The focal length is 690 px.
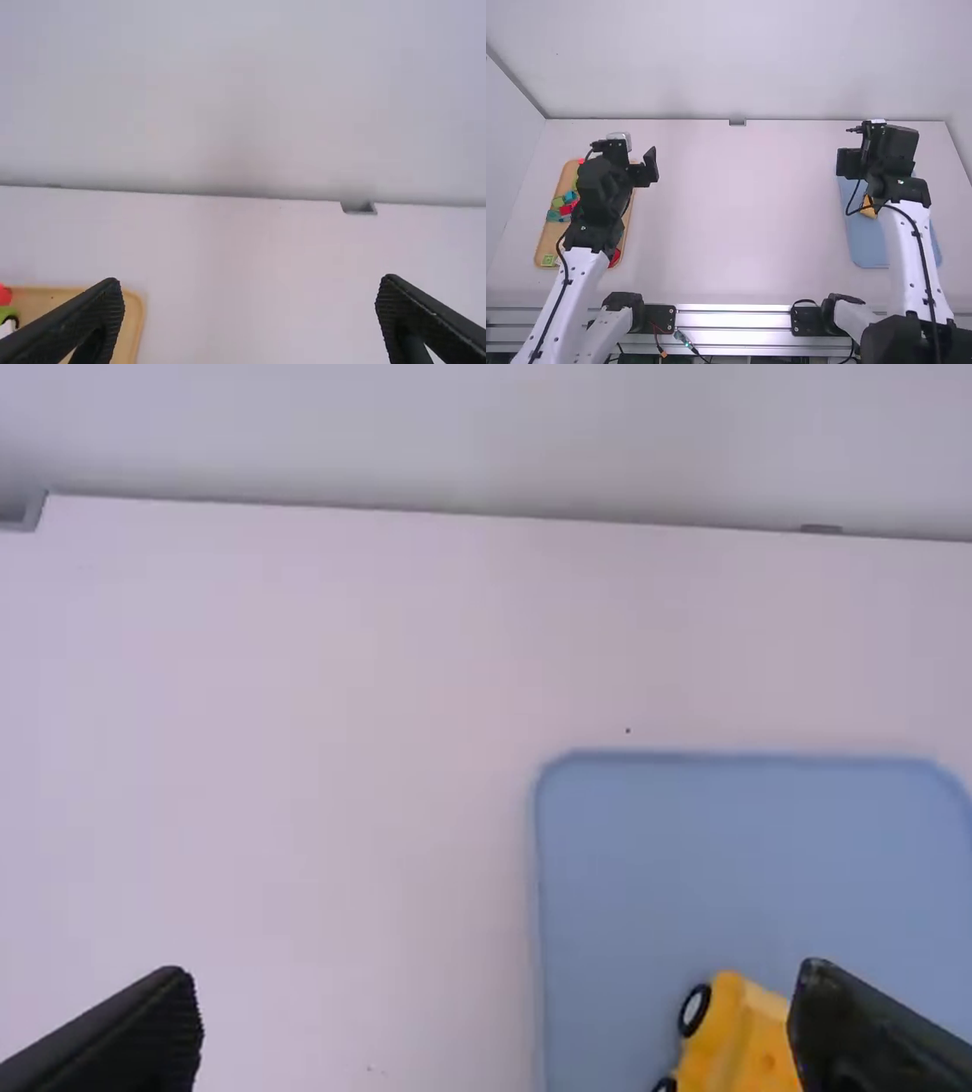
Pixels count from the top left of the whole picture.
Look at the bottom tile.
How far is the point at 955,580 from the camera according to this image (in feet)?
1.633

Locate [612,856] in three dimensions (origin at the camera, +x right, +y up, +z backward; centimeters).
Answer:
(7.1, -7.3, -38.3)

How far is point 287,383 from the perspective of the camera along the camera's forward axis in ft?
1.341

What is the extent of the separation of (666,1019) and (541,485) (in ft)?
1.154

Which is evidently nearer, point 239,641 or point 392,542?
point 239,641

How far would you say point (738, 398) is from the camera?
16.46 inches

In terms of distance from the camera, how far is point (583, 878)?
1.237 feet

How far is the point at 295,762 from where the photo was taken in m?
0.394

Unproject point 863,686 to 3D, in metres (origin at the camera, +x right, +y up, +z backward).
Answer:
(0.249, 0.028, -0.450)

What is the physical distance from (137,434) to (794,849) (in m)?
0.481

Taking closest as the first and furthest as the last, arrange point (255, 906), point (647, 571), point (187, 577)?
point (255, 906), point (187, 577), point (647, 571)

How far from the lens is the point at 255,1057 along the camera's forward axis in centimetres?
32.8

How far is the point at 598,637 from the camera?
449 mm

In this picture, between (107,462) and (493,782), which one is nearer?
(493,782)

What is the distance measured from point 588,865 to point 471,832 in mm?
68

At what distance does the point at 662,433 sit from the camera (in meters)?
0.442

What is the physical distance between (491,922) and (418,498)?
0.301 m
